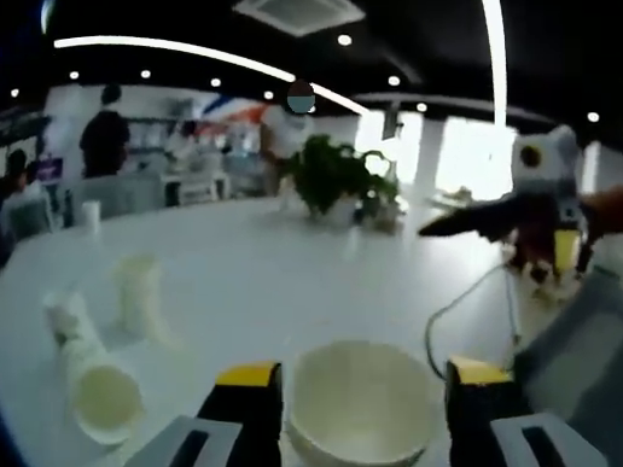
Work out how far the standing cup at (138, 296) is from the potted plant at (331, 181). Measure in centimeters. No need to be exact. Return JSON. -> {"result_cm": 62}
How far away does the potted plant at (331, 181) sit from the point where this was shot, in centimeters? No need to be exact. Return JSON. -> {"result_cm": 76}
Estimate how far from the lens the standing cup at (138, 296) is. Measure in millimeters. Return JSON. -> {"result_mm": 236}
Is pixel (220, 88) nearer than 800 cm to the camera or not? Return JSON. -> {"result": true}
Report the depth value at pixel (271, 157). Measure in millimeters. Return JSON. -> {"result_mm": 1507}
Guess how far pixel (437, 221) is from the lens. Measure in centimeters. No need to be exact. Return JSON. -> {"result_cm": 25}
